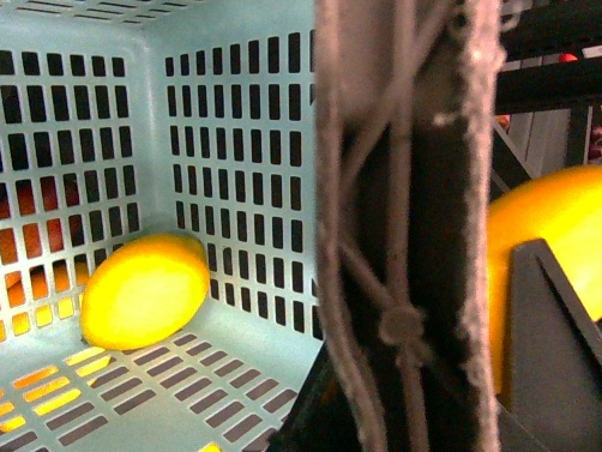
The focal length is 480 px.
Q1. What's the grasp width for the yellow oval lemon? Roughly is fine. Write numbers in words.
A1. Eight centimetres.

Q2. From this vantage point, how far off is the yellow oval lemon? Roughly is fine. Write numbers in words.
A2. Thirty centimetres.

